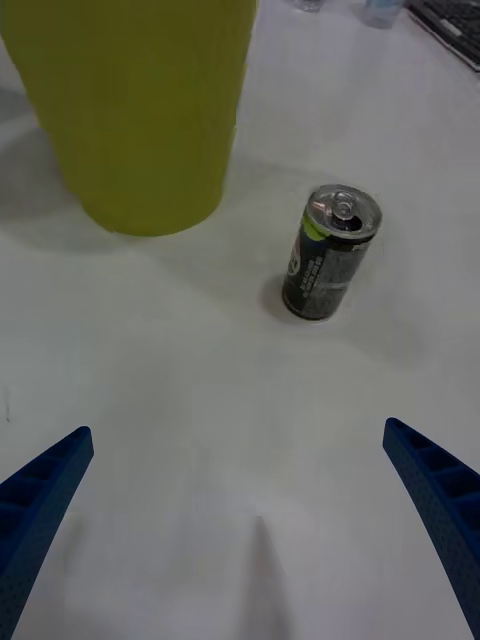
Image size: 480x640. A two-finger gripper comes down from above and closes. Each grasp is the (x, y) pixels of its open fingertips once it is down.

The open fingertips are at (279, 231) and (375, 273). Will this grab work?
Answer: Yes

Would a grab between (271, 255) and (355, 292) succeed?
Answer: No

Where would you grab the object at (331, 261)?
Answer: [[286, 224], [380, 258]]

